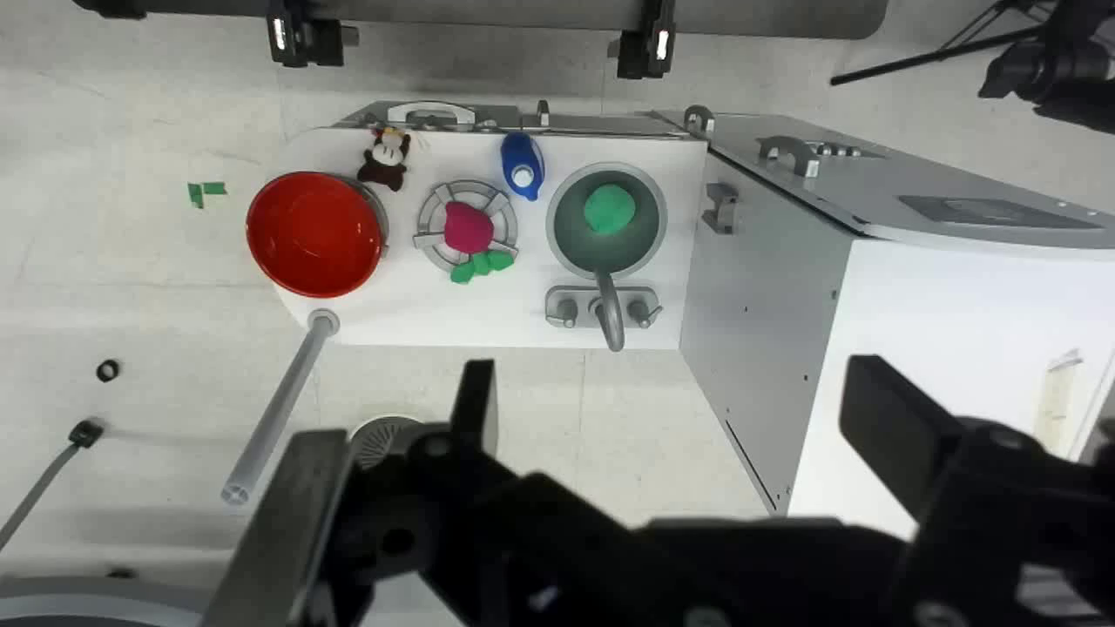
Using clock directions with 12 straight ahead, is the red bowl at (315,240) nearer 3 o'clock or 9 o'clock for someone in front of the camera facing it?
3 o'clock
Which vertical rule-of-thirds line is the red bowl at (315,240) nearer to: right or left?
left
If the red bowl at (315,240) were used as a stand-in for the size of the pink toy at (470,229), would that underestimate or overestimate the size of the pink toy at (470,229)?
overestimate
